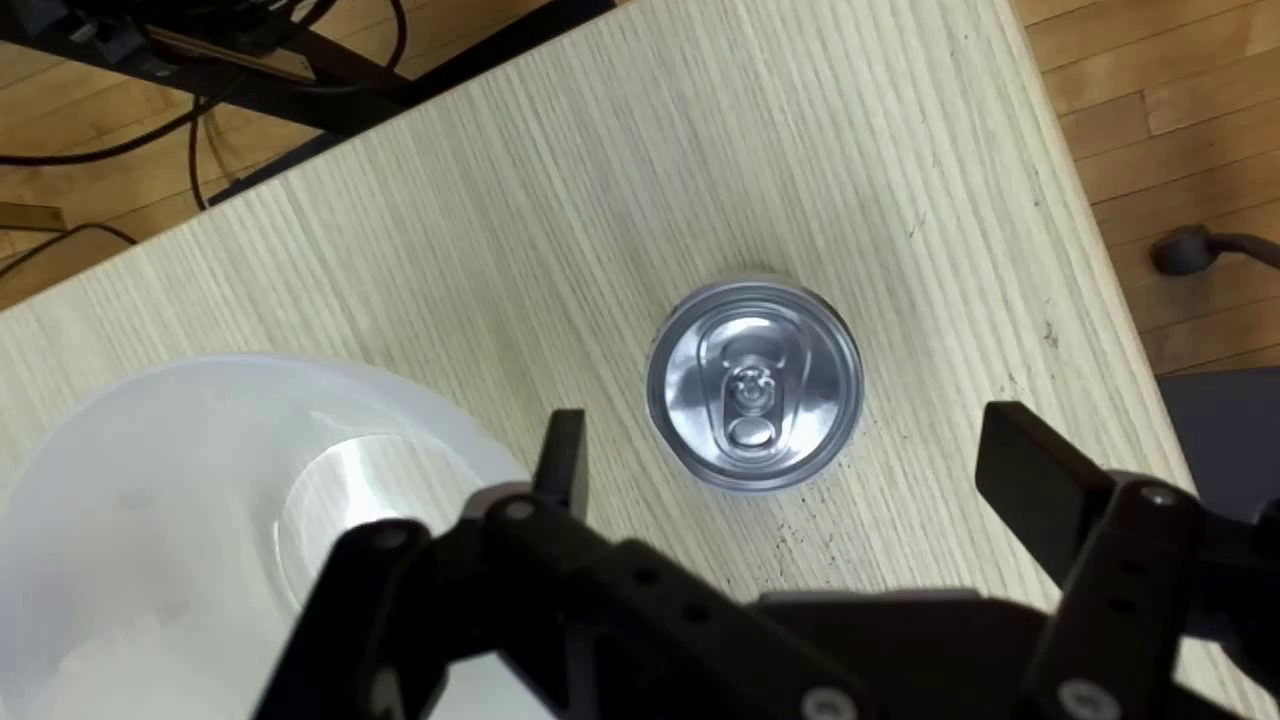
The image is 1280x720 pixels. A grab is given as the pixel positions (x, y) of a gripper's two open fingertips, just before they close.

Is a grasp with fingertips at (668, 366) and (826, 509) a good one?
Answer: No

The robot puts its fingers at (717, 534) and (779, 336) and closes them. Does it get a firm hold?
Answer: No

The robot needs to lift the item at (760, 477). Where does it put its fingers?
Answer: [[618, 383], [886, 355]]

